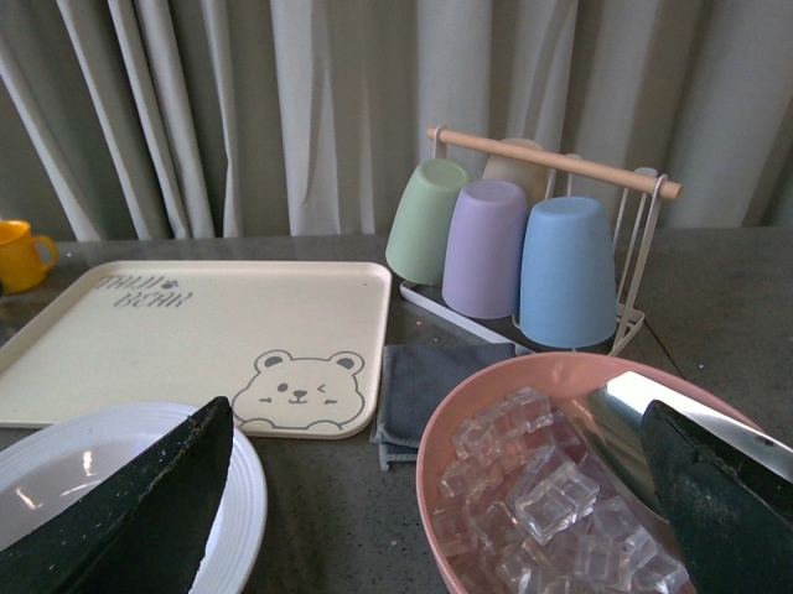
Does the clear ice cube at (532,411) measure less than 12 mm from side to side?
no
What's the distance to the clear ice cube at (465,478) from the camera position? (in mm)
289 mm
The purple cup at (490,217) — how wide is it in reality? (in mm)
61 mm
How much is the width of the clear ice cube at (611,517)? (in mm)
20 mm
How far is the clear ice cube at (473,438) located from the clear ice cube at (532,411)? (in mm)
45 mm
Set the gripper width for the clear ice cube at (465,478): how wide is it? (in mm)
20 mm
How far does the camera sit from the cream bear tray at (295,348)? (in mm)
484 mm
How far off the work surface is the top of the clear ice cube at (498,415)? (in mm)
71 mm
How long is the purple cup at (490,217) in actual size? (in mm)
120 mm
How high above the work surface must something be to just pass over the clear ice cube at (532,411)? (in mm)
74 mm
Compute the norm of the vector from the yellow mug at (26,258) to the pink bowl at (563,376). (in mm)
619 mm
